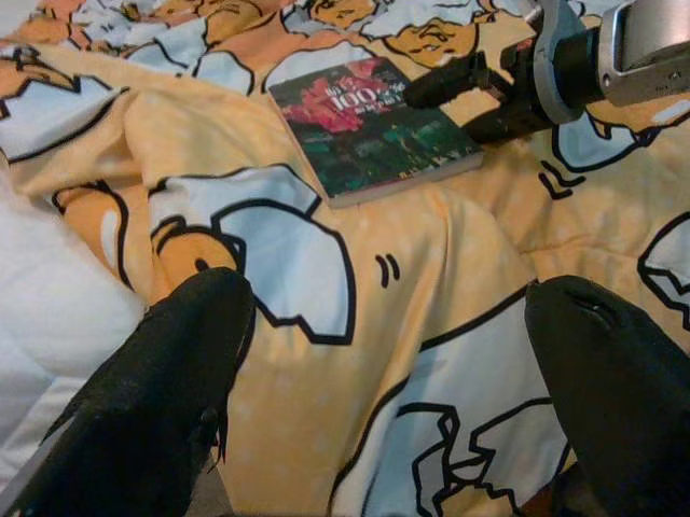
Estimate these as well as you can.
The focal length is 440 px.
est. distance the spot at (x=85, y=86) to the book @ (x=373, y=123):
29.8 centimeters
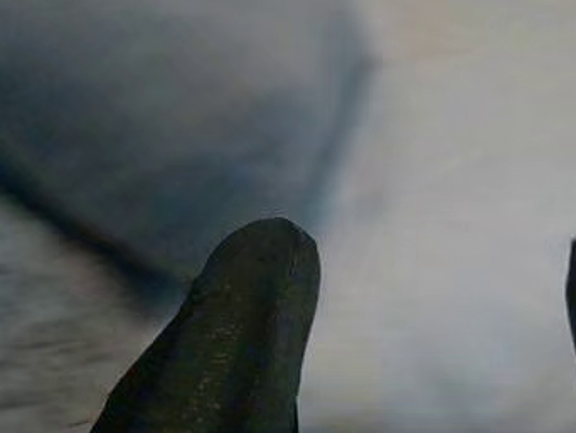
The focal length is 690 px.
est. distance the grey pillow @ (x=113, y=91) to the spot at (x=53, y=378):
14.1 centimeters
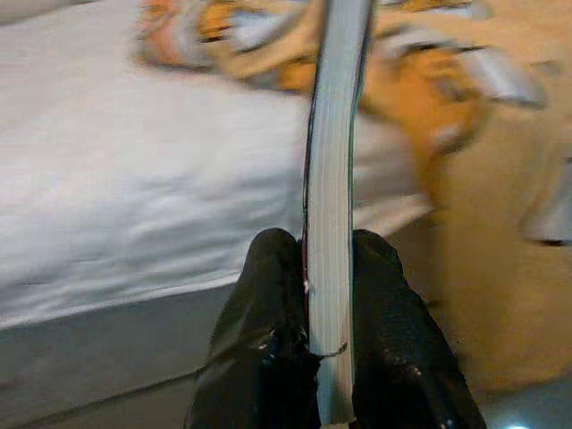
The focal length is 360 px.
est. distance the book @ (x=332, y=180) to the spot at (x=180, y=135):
40.8 centimeters
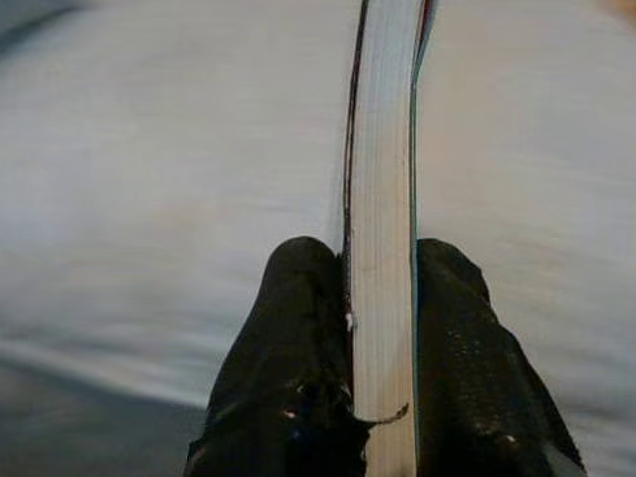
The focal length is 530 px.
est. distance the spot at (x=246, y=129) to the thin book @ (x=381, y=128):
36.2 centimeters
